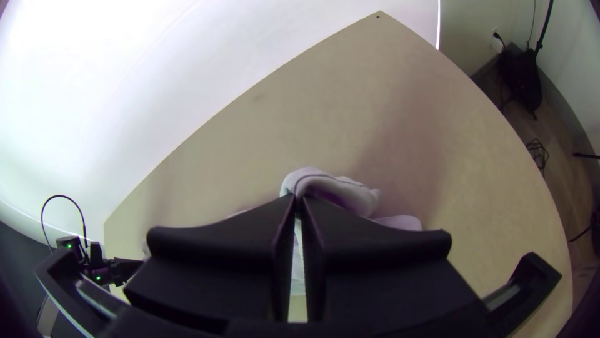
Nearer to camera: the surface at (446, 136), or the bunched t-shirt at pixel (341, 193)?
bunched t-shirt at pixel (341, 193)
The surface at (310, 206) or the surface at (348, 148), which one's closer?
surface at (310, 206)
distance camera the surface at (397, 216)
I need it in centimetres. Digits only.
21.8
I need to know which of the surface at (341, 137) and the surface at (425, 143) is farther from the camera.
surface at (341, 137)
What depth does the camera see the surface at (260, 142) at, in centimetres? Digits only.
35.2
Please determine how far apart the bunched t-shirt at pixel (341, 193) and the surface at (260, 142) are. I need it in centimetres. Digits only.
23.1
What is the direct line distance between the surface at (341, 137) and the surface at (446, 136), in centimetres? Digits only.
14.5
